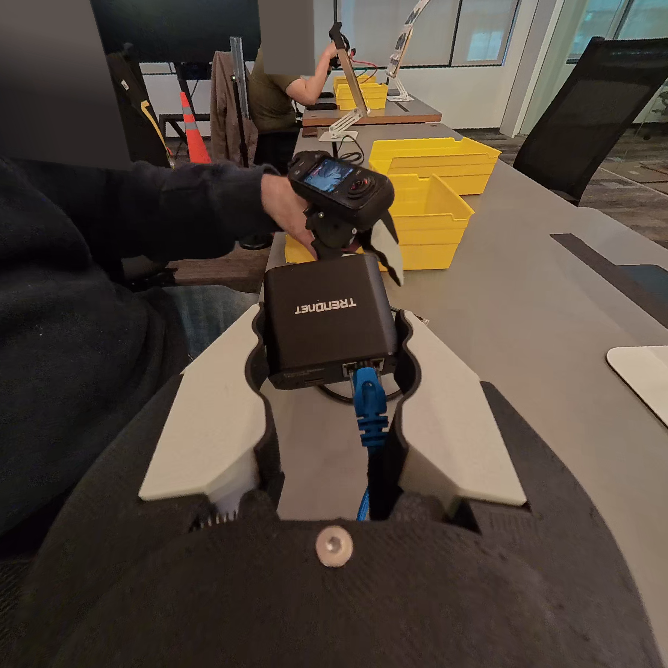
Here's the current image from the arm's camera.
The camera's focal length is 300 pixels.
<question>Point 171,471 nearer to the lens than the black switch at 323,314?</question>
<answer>Yep</answer>
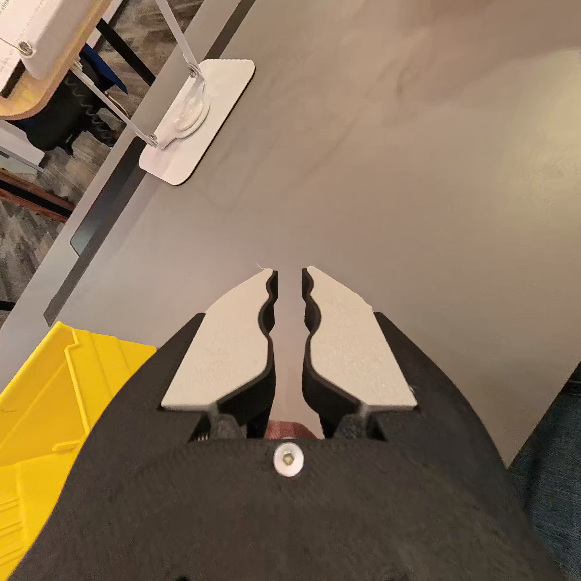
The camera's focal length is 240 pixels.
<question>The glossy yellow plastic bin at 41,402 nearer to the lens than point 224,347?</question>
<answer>Nope</answer>
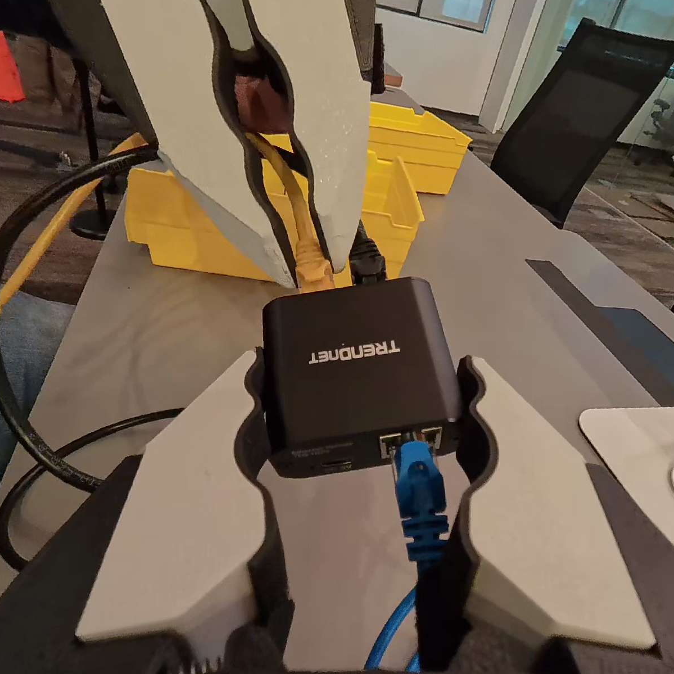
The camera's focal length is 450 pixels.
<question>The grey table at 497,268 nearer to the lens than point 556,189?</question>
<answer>Yep</answer>
